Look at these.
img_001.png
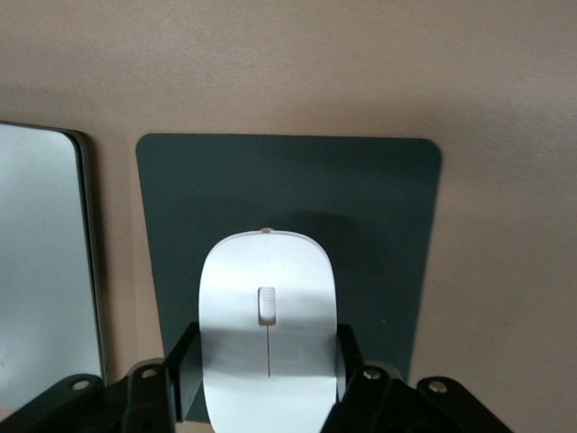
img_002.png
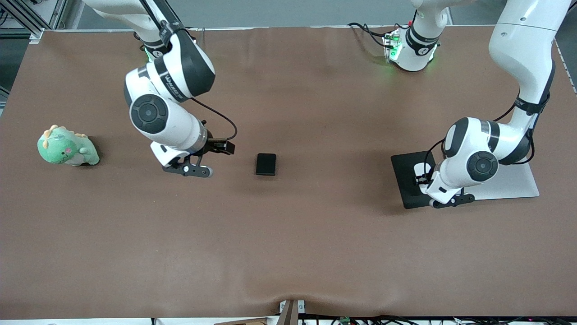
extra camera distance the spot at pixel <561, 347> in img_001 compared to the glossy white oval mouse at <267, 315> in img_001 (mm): 63
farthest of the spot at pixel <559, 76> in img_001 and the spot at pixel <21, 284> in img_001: spot at pixel <21, 284> in img_001
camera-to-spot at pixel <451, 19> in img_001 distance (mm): 155
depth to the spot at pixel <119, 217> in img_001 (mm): 205
